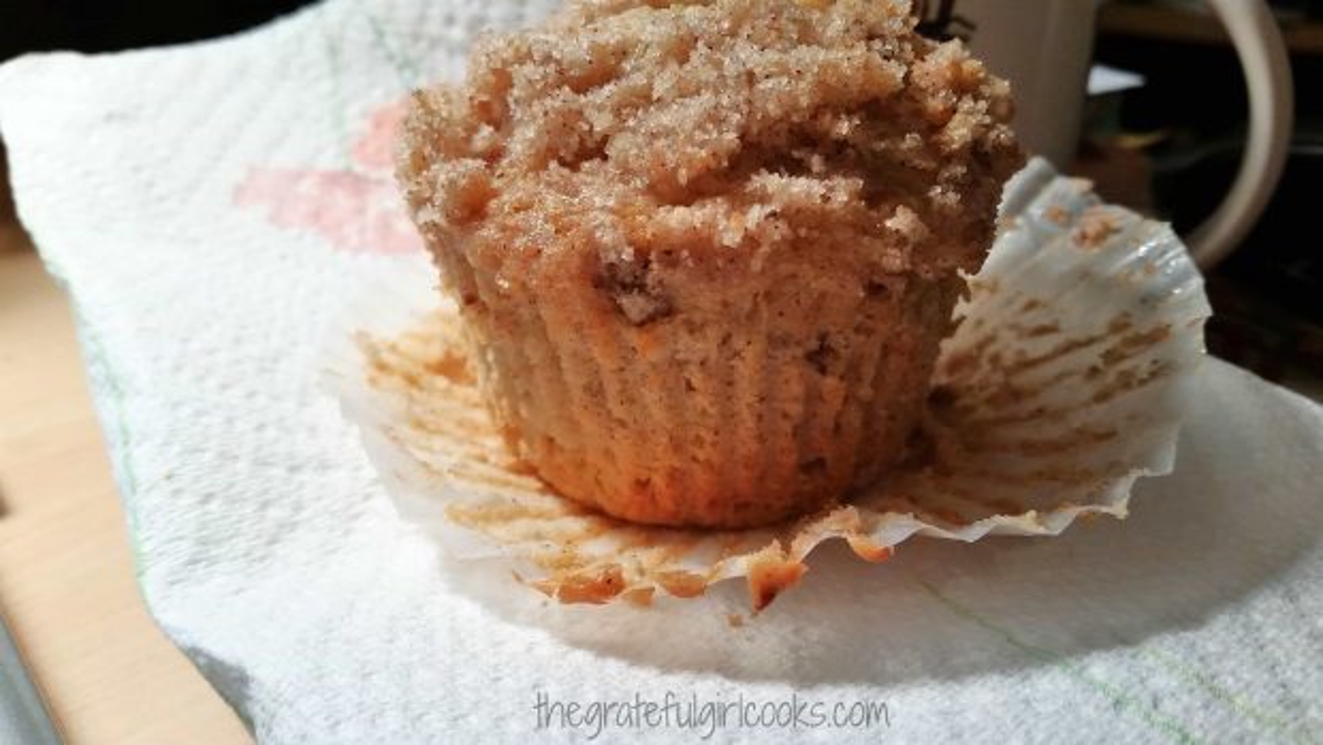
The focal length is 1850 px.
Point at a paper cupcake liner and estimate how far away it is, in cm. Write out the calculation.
Location: (974, 468)
Edge pixels: (385, 481), (1198, 359)
Span in pixels = sqrt((1198 - 385)^2 + (481 - 359)^2) = 822 px
Physical span ≈ 11.2 cm
Depth = focal length * physical span / span in pixels = 1850 * 11.2 / 822 = 25.2 cm
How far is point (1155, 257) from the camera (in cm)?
26.8
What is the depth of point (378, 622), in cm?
22.1
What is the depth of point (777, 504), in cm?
23.9
